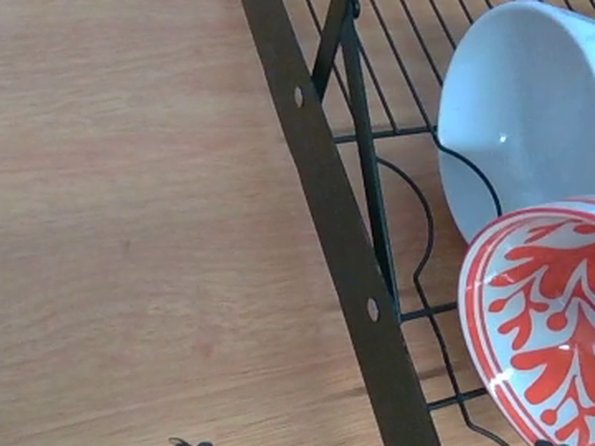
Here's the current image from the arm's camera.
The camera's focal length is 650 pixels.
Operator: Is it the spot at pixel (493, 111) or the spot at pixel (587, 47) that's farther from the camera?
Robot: The spot at pixel (493, 111).
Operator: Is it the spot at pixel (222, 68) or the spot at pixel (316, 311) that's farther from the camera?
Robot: The spot at pixel (222, 68).
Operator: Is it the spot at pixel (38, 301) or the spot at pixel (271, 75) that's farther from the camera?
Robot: The spot at pixel (271, 75).
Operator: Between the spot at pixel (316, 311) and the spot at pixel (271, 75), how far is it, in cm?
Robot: About 11.4 centimetres.
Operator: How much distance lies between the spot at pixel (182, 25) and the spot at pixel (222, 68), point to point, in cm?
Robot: About 3.4 centimetres.
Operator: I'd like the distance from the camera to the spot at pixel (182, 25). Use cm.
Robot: About 35.3 centimetres.
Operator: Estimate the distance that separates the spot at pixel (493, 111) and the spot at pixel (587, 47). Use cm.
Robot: About 7.5 centimetres.
